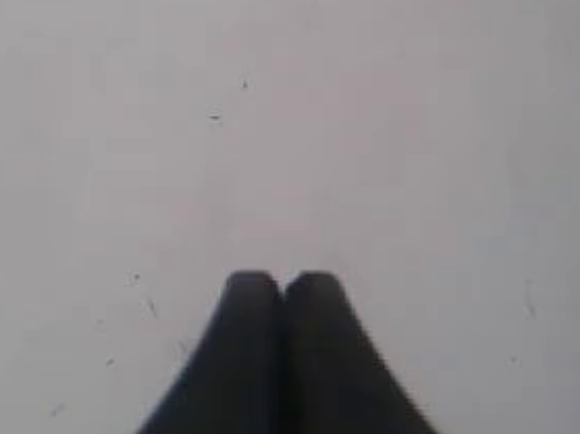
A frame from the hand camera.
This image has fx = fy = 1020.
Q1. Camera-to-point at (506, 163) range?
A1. about 30.9 cm

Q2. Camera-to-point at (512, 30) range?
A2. about 34.3 cm

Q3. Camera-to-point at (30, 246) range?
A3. about 33.2 cm

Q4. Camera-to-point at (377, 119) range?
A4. about 33.3 cm

